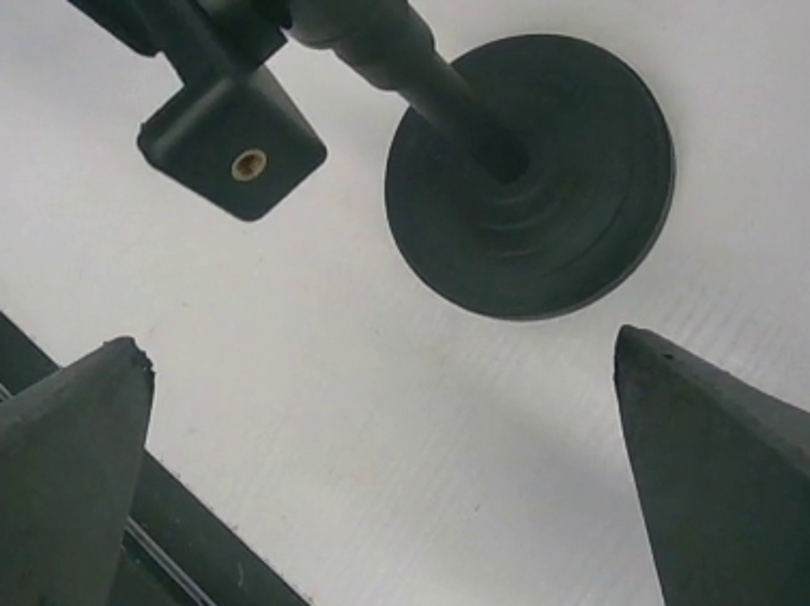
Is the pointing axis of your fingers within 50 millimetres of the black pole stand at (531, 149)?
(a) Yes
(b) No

(b)

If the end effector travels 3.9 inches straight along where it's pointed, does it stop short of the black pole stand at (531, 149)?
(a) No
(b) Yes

(b)

